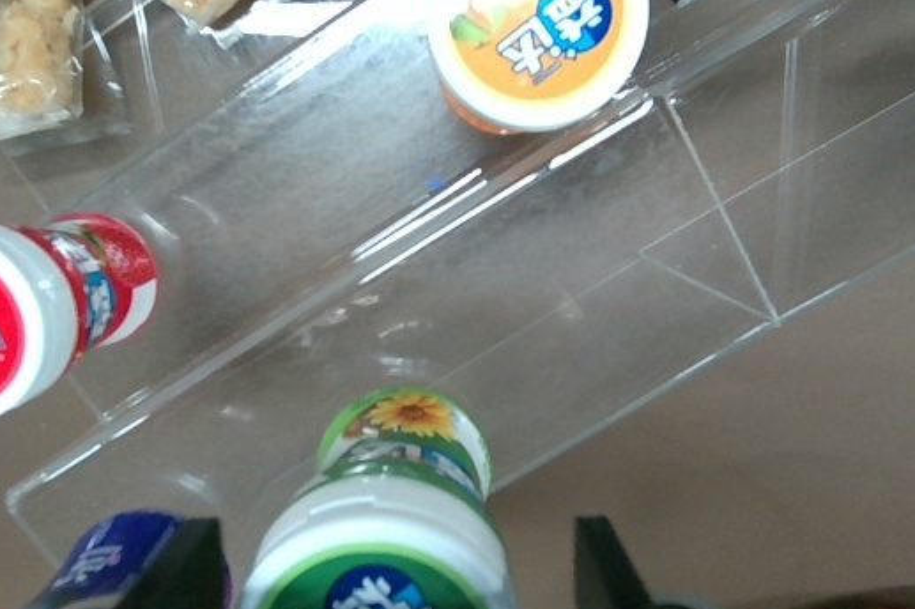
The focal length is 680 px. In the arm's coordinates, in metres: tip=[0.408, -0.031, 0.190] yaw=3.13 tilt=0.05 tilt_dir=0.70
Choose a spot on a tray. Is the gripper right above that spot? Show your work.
Tray: at (574, 282)
Where the gripper would land: (403, 530)
Gap right in the image ≈ 0.045 m
Gap up in the image ≈ 0.049 m
Image right, in the arm's axes = (cos(yaw), sin(yaw)) = (cos(3.13), sin(3.13)) = (-1.000, 0.012)
Image up, in the arm's axes = (-sin(yaw), cos(yaw)) = (-0.012, -1.000)
Move = gap right × image right + gap up × image up = 0.045 × (-1.000, 0.012) + 0.049 × (-0.012, -1.000) = (-0.046, -0.048) m
New position = tip + move = (0.408, -0.031) + (-0.046, -0.048) = (0.362, -0.079) m
Length of the move = √((-0.046)² + (-0.048)²) = 0.066 m
Lined up (within 0.02 m)? 0.066 ≥ 0.02, so no
